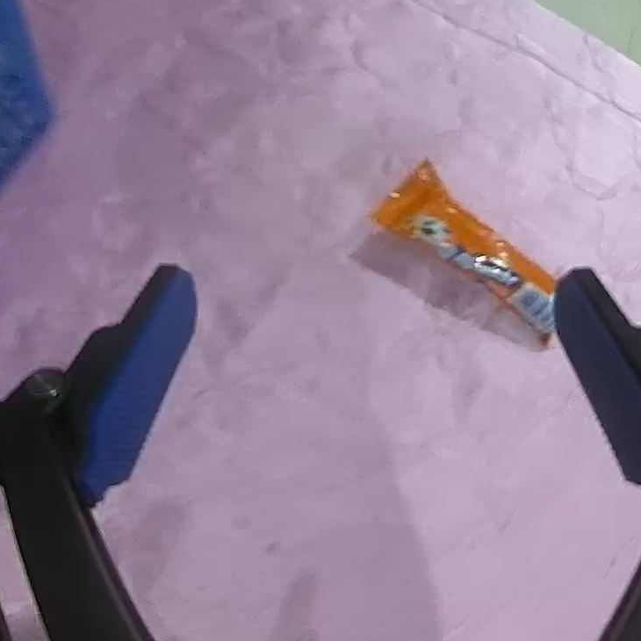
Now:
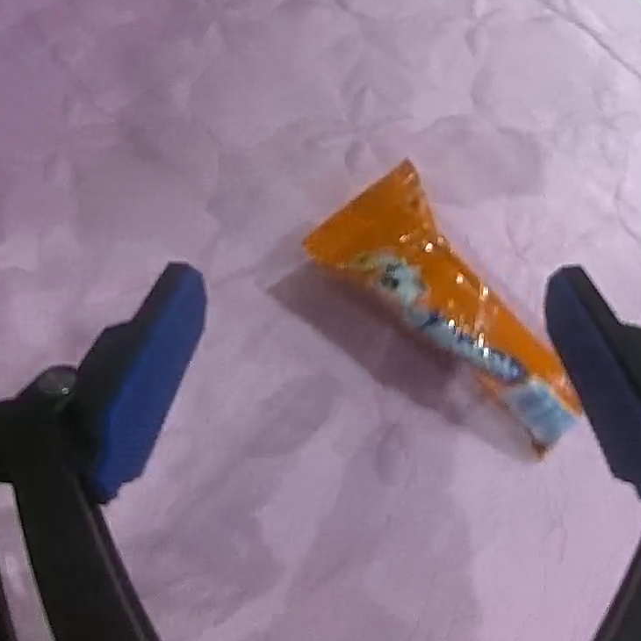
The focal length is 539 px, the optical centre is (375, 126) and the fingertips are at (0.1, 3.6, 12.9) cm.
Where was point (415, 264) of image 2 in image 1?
[442, 220]
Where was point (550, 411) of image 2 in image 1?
[544, 306]
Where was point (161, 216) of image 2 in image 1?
[271, 221]
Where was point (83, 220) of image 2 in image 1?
[218, 232]
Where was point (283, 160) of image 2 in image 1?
[344, 173]
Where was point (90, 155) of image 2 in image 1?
[212, 188]
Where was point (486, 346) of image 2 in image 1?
[494, 265]
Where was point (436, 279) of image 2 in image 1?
[458, 228]
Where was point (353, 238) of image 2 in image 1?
[400, 210]
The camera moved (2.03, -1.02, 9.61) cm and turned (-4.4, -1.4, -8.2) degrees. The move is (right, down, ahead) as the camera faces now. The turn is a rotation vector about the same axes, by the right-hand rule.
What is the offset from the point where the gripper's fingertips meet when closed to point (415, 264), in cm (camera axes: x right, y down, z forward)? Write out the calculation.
In image 1: (442, 220)
Lens distortion: small
With the camera's turn undone = (442, 220) rotated by (4.4, 1.4, 8.2) degrees = (444, 188)
Parallax in y = 188 - 264 = -76 px
Pixels from centre = 188 - 126 = 62 px
Depth = (focal length * move down - pixels from centre * move ahead) / parallax = (539 * (-1.02) - 62 * 9.61) / (-76) = (-549.78 - 595.82) / (-76) = -1145.6 / (-76) = 15.1 cm
Right of the camera = (x - centre x) * depth / focal length = (415 - 375) * 15.1 / 539 = 1.1 cm
Down from the camera = (y - centre y) * depth / focal length = (264 - 126) * 15.1 / 539 = 3.9 cm
Offset = (right, down, depth) - fingertips = (1.1, 3.9, 15.1) - (0.1, 3.6, 12.9) = (1.0, 0.3, 2.2) cm
Would closing now pinch that exact spot? no
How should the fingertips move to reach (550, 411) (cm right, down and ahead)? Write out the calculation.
In image 1: (544, 306)
Lens distortion: too large to triangulate
Depth ≈ 14.0 cm
Right of the camera ≈ 5.3 cm
Down from the camera ≈ 8.6 cm
Offset = (right, down, depth) - fingertips = (5.3, 8.6, 14.0) - (0.1, 3.6, 12.9) = (5.2, 5.0, 1.1) cm
Would closing now pinch that exact spot? no
